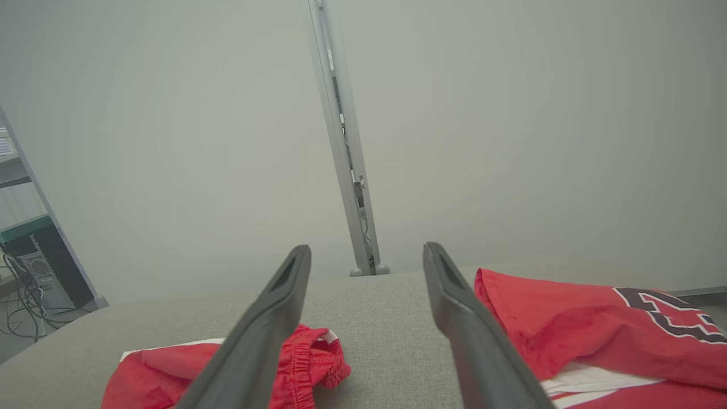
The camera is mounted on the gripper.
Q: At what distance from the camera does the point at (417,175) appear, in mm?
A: It's about 690 mm away.
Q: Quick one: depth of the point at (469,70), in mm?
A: About 609 mm.
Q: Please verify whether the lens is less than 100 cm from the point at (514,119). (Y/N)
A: Y
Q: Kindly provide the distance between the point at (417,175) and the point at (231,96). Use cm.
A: I'd say 49.9 cm.
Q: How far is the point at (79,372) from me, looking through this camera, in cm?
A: 37.2 cm or so.
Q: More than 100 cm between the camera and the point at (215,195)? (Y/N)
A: N
